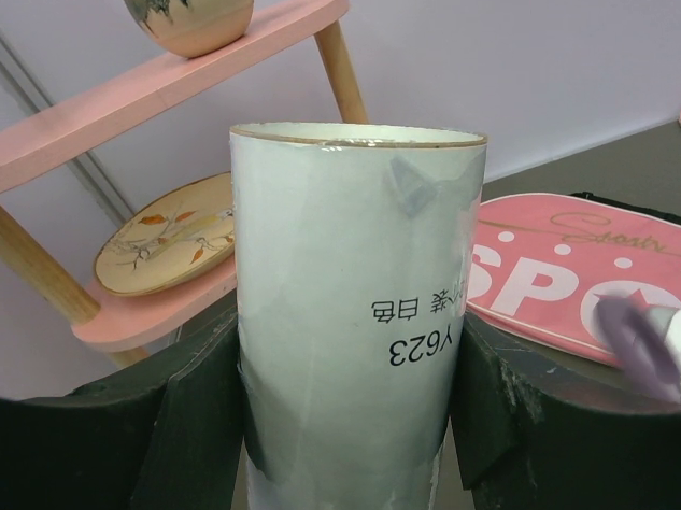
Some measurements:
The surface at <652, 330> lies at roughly 186 millimeters from the camera.
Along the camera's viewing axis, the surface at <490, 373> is 92 millimeters out.
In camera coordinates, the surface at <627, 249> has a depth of 488 millimeters.
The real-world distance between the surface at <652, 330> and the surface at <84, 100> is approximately 455 millimeters.
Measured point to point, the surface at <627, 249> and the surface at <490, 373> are 502 millimeters apart.
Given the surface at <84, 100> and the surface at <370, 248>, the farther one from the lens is the surface at <84, 100>.
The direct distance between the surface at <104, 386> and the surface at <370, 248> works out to 55 millimeters.
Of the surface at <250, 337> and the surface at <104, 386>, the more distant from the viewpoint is the surface at <250, 337>.
